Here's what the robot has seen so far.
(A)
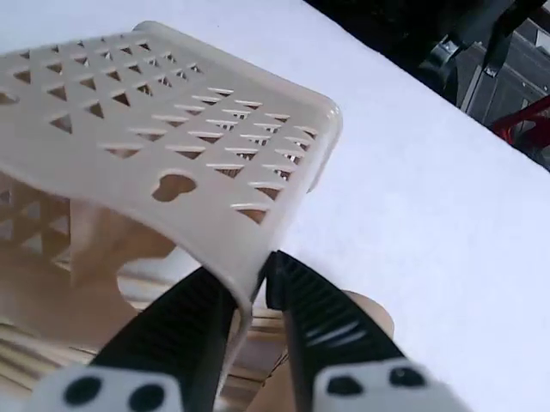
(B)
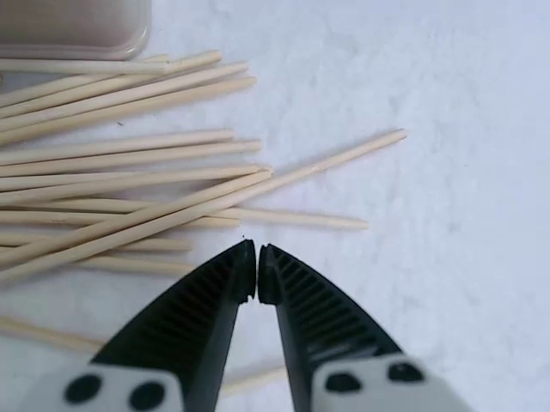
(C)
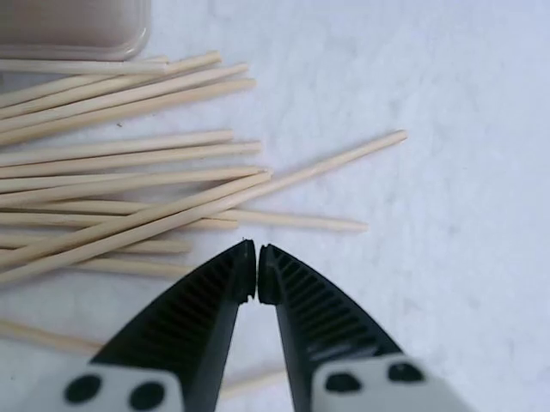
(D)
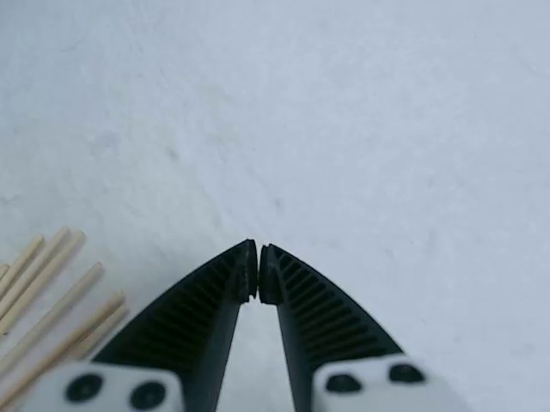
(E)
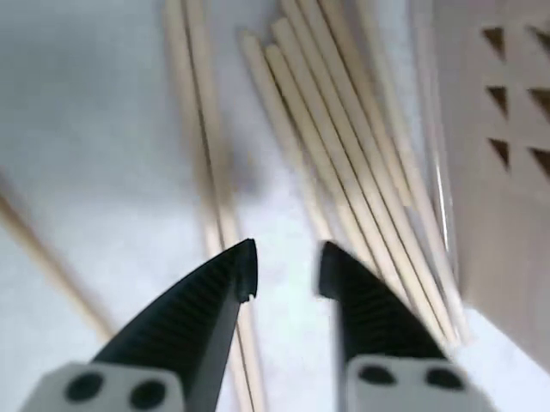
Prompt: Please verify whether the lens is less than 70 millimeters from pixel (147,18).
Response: No

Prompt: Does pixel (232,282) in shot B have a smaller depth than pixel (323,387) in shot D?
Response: No

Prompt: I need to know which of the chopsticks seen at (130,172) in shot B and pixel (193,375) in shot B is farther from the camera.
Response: chopsticks seen at (130,172) in shot B

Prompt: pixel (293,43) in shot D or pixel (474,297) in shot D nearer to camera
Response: pixel (474,297) in shot D

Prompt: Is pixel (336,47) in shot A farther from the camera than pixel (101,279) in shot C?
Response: Yes

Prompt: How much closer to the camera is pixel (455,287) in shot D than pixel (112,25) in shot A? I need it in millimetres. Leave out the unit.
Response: 86

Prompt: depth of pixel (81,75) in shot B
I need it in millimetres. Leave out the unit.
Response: 180

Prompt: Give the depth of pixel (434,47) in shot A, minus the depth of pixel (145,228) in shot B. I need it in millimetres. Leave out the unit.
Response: 406

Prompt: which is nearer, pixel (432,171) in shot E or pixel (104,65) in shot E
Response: pixel (104,65) in shot E

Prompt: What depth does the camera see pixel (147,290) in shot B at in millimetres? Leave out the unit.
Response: 171

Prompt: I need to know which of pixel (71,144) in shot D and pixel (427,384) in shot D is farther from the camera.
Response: pixel (71,144) in shot D

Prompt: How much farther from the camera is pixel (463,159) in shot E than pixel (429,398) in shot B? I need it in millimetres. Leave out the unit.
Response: 67

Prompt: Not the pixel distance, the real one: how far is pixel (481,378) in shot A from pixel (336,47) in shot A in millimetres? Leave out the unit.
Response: 292

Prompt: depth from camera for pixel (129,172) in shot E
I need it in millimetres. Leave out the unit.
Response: 129

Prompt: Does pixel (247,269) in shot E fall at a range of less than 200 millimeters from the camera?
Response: Yes

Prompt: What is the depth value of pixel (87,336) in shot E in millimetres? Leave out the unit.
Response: 143

